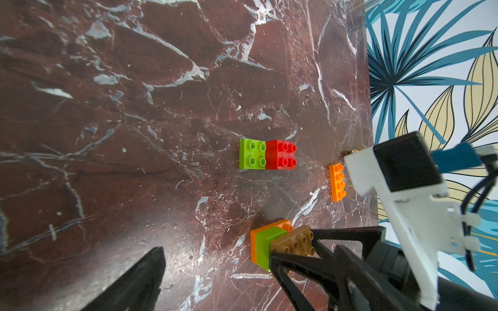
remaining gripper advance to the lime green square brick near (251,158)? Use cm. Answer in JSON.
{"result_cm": 10.9}
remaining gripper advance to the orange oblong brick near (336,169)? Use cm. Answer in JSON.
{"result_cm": 21.9}
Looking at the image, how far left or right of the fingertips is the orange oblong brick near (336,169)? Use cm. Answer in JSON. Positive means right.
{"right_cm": 16.6}
